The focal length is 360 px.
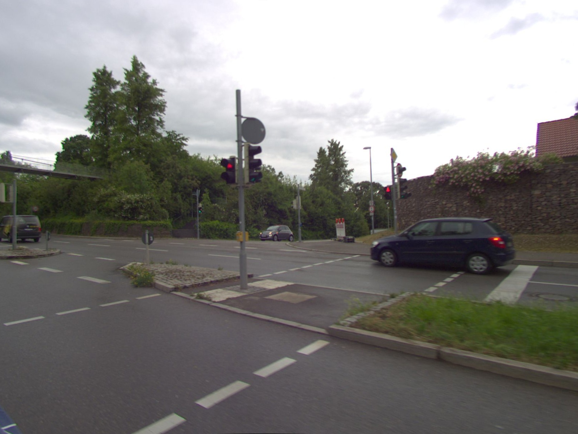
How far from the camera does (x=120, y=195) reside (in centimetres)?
3364

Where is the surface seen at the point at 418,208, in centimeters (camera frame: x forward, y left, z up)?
(1972, -685, 46)

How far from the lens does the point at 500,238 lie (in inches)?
371

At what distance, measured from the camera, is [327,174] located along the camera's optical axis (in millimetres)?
61402

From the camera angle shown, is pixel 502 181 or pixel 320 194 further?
pixel 320 194

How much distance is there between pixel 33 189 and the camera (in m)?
45.3

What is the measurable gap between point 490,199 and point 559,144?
1531cm

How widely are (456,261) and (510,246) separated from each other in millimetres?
1298

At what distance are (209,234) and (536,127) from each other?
29290mm

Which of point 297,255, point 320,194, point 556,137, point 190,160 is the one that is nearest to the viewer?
point 297,255

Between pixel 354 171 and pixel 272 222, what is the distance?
65.1 ft

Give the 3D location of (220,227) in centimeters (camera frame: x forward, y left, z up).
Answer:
(3405, 659, -98)

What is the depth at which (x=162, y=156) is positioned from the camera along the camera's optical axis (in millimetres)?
40100

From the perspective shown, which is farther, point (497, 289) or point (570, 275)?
point (570, 275)

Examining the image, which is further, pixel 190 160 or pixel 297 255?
pixel 190 160

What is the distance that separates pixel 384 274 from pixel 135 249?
565 inches

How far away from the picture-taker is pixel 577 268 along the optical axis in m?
10.6

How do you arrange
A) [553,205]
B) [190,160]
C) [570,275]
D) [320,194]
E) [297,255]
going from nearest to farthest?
[570,275], [297,255], [553,205], [190,160], [320,194]

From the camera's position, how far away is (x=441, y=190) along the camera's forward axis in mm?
18750

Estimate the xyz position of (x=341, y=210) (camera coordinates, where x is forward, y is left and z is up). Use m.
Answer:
(49.27, -6.98, 0.87)

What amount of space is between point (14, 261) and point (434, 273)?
50.0 feet

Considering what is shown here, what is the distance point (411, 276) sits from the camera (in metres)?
10.7

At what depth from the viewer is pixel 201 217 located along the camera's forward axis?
35239mm
